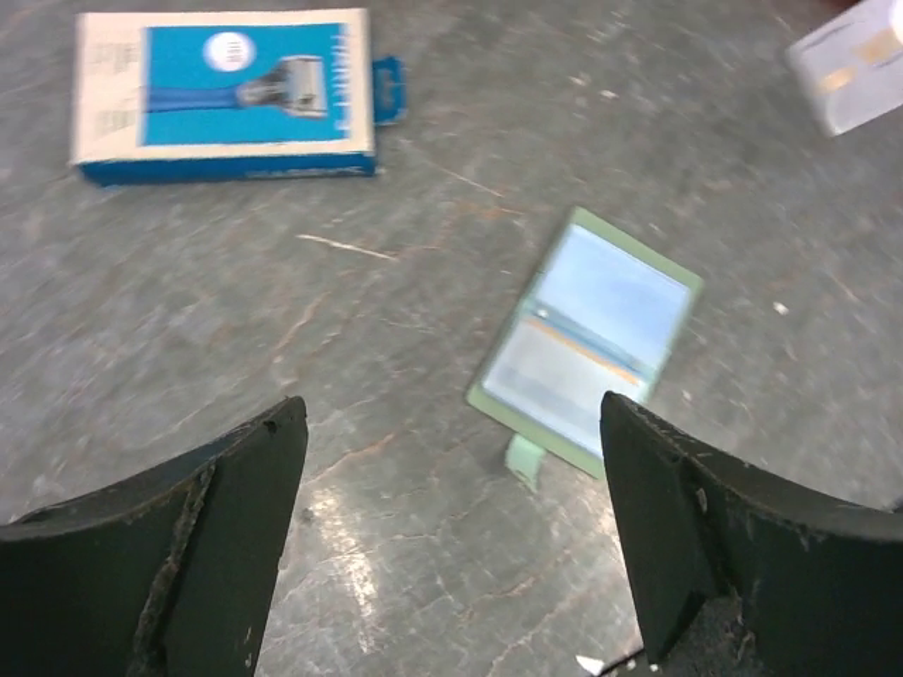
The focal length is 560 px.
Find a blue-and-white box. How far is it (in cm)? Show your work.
Position in the image: (195, 95)
Opposite edges: (75, 99), (403, 93)
Span in the image = √((403 - 75)² + (99 - 93)²) = 328 px
Physical span ≈ 21.2 cm
Distance = focal length × physical span / span in the image = 560 × 21.2 / 328 = 36.2 cm
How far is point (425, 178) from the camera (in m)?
0.39
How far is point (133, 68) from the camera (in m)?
0.36
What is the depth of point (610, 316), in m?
0.37
